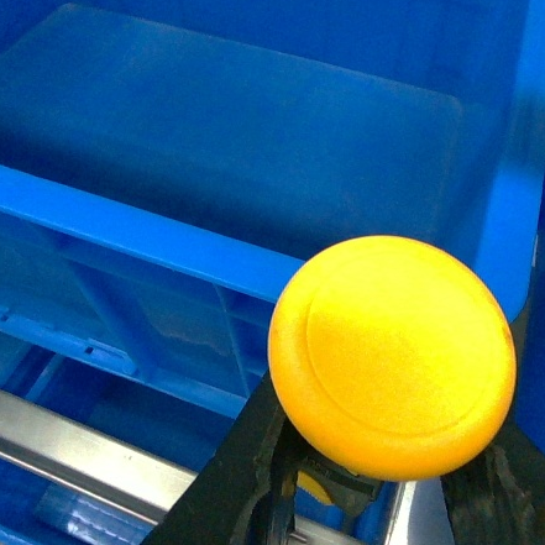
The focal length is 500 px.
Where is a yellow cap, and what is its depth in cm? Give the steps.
Pixel: (393, 359)
Edge pixels: (270, 358), (514, 358)
Apparent span = 514 - 270 = 244 px
Actual span ≈ 3.5 cm
Distance from the camera = focal length × actual span / apparent span = 500 × 3.5 / 244 = 7.2 cm
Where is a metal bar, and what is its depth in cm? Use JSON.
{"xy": [97, 465], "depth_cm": 30.0}
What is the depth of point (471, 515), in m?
0.076
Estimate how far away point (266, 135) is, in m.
0.408
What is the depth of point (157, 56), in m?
0.447
